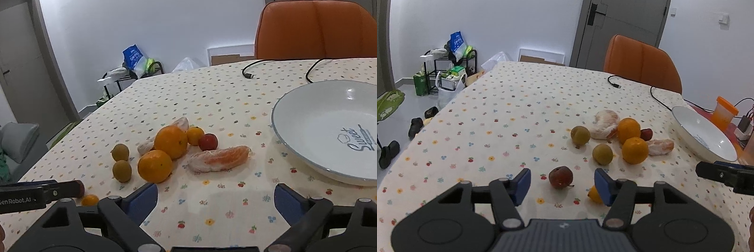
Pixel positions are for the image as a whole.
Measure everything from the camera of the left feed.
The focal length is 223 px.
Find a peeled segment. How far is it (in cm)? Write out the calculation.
Position in the image: (219, 158)
Opposite edges: (187, 164), (249, 156)
Size in pixels = √((249 − 187)² + (164 − 156)²) = 63 px
Real size ≈ 7.1 cm
Distance = focal length × real size / size in pixels = 223 × 7.1 / 63 = 25.1 cm
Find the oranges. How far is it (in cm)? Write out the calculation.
Position in the image: (155, 166)
Opposite edges: (141, 157), (169, 175)
Size in pixels = √((169 − 141)² + (175 − 157)²) = 33 px
Real size ≈ 3.7 cm
Distance = focal length × real size / size in pixels = 223 × 3.7 / 33 = 25.0 cm
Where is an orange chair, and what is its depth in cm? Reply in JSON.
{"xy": [323, 31], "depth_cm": 59.8}
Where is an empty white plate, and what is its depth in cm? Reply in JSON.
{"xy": [354, 129], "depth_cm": 24.7}
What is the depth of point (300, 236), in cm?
6.2
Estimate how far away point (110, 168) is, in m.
0.292
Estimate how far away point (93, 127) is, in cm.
42.2
